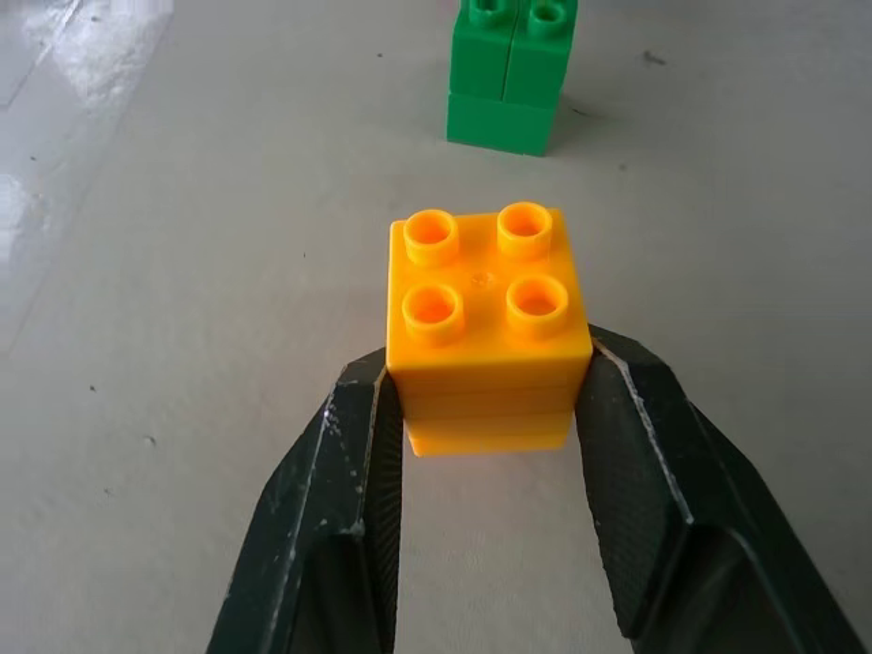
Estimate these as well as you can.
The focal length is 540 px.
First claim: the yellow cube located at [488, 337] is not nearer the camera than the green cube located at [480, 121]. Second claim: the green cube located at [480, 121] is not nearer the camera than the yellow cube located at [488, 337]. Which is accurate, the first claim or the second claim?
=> The second claim
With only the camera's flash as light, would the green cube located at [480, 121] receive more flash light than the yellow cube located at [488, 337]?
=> No
